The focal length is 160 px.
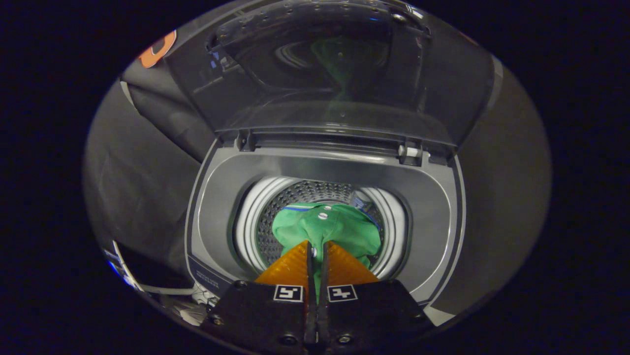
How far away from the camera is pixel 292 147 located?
21.0 cm

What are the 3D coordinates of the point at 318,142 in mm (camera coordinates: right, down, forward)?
(-1, -56, 204)

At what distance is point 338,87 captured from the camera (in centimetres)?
13.6

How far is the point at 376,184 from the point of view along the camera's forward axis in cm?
22.3

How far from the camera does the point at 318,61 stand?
0.109 m

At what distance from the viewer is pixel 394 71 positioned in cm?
10.1

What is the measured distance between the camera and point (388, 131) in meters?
0.168

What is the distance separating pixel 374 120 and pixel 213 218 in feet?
0.925

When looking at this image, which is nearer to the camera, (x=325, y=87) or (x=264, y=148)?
(x=325, y=87)

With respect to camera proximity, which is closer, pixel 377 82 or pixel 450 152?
pixel 377 82

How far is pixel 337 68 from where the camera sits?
0.377 ft

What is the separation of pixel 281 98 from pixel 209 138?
2.750 feet

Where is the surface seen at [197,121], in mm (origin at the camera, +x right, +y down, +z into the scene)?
(-646, -355, 587)

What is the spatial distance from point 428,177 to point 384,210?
0.305 feet

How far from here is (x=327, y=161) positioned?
0.198 meters

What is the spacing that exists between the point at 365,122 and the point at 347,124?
0.86 inches

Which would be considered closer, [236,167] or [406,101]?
[406,101]

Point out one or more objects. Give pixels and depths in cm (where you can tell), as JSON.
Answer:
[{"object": "top-loading washing machine", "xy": [221, 207], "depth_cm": 22.5}, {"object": "green garment", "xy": [339, 228]}]
